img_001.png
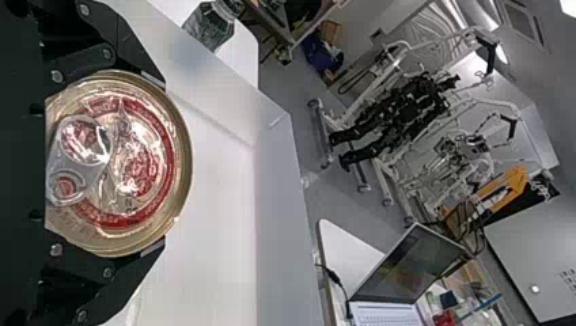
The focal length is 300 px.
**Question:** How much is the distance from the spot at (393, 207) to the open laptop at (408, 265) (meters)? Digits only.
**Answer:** 3.42

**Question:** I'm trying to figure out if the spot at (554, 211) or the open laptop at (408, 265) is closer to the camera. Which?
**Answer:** open laptop at (408, 265)

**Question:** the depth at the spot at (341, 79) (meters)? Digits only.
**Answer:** 4.31

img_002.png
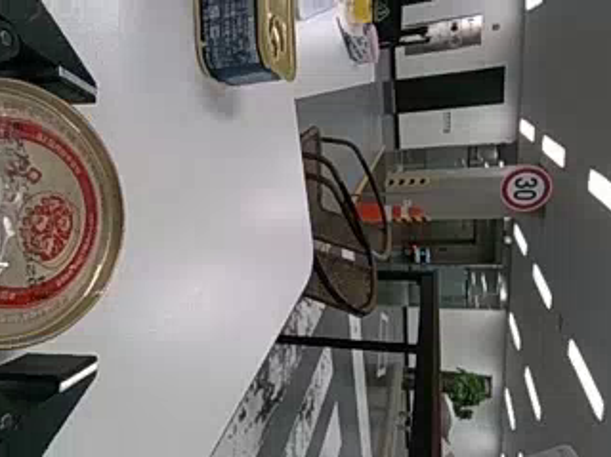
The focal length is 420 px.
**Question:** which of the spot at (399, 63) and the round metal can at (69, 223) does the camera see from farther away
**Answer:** spot at (399, 63)

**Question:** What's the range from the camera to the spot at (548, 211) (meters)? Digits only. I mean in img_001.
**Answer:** 6.50

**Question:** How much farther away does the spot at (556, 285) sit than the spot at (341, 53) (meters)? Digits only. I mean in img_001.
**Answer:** 2.00

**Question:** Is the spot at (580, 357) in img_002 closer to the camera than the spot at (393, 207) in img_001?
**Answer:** No

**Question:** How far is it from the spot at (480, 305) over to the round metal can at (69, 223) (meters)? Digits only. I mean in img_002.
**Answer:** 9.20

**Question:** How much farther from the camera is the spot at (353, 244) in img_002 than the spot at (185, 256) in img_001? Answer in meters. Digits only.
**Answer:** 1.40

